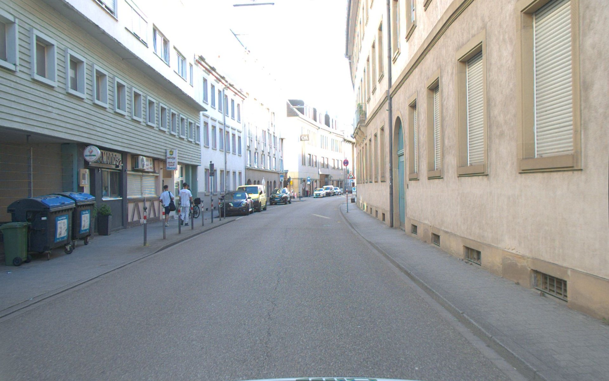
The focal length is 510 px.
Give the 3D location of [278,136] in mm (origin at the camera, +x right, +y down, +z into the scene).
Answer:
(-4036, -6319, 66763)

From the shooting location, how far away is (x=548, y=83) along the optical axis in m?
7.13

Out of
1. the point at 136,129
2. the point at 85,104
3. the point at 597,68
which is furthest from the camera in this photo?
the point at 136,129

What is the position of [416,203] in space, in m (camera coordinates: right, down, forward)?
(3.19, 0.46, 15.20)

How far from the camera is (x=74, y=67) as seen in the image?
1579 centimetres

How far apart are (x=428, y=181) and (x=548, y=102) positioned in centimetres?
644

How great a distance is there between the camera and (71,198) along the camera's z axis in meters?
13.4

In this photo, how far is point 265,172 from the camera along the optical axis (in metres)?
58.4

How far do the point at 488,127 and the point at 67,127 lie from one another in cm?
1162

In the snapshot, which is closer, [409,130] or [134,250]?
[134,250]

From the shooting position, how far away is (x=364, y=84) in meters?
31.1

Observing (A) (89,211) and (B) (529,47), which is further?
(A) (89,211)

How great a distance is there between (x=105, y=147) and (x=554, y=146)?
609 inches

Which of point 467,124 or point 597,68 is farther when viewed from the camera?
point 467,124

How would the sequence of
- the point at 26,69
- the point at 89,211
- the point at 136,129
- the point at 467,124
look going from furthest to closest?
the point at 136,129 > the point at 89,211 > the point at 26,69 > the point at 467,124

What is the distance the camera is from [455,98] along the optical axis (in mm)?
10672

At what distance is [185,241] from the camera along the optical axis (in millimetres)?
15884

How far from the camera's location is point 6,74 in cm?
1172

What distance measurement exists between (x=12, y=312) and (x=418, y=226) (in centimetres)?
1087

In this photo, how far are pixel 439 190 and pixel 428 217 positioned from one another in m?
1.45

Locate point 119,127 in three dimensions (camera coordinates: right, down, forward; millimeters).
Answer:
(-7027, -2122, 18975)

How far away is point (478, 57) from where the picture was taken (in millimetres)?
9841

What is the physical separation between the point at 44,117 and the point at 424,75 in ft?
33.1
